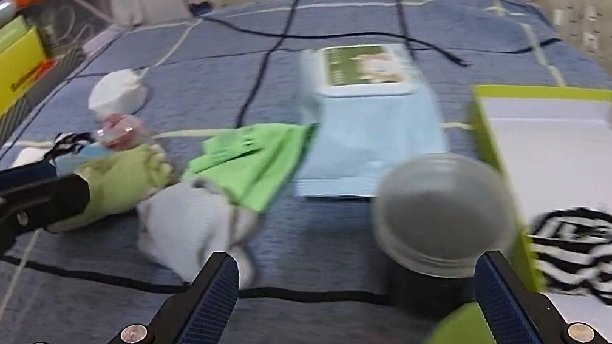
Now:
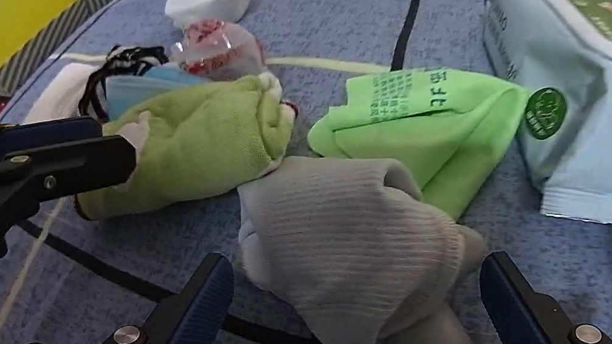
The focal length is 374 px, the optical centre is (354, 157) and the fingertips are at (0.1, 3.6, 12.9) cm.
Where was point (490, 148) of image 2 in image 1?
[281, 168]
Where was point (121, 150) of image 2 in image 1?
[77, 186]
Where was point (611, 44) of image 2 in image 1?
[333, 87]
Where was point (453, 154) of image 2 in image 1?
[258, 175]
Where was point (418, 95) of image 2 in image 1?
[237, 143]
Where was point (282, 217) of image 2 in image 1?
[158, 217]
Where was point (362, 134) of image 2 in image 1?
[209, 173]
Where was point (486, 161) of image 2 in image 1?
[279, 175]
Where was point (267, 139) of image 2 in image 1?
[153, 177]
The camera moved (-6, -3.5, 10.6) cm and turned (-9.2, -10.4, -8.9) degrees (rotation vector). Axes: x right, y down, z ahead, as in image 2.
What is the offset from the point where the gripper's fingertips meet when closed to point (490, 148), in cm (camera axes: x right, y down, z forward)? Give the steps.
Same point in image 1: (281, 168)
Lens distortion: small
With the camera's turn undone = (281, 168) rotated by (9.2, 10.4, 8.9) degrees = (353, 102)
Disparity in x = 353 − 490 = -137 px
Pixels from centre = 353 − 354 = -1 px
Depth = (focal length × move right − pixels from centre × move ahead) / disparity = (374 × (-6) − (-1) × 10.6) / (-137) = (-2244 − (-10.6)) / (-137) = -2233.4 / (-137) = 16.3 cm
Right of the camera ≈ 6.2 cm
Down from the camera ≈ -0.4 cm
Offset = (right, down, depth) − fingertips = (6.2, -0.4, 16.3) − (0.1, 3.6, 12.9) = (6.1, -4.0, 3.4) cm
Between the fingers? no
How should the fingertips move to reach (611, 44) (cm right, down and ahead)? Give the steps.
Same point in image 1: (333, 87)
Lens distortion: too large to triangulate
Depth ≈ 11.3 cm
Right of the camera ≈ 9.8 cm
Down from the camera ≈ -4.3 cm
Offset = (right, down, depth) − fingertips = (9.8, -4.3, 11.3) − (0.1, 3.6, 12.9) = (9.7, -7.9, -1.6) cm
Between the fingers? no
